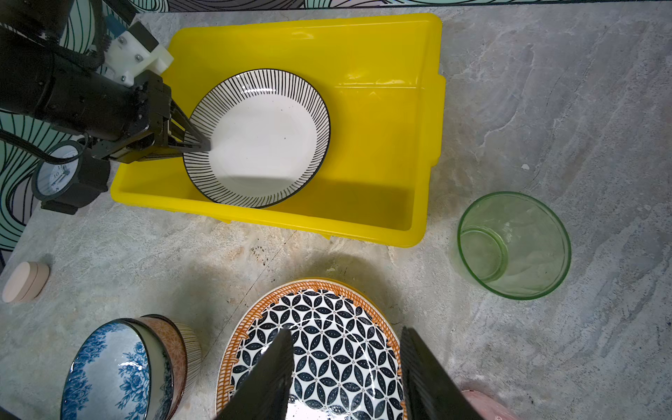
Horizontally, relative to the blue floral bowl at (115, 387), is the yellow plastic bin at (367, 62) left or right in the picture? -> Right.
To bring the green cup at (509, 250) to the yellow plastic bin at (367, 62), is the motion to the right or to the left in the image? -> Left.
Judging by the image, which way, down or up, should the yellow plastic bin at (367, 62) go to reach the green cup at (509, 250)? -> Down.
Toward the blue floral bowl at (115, 387), does the green cup at (509, 250) need to move up or down in the image? -> Down.
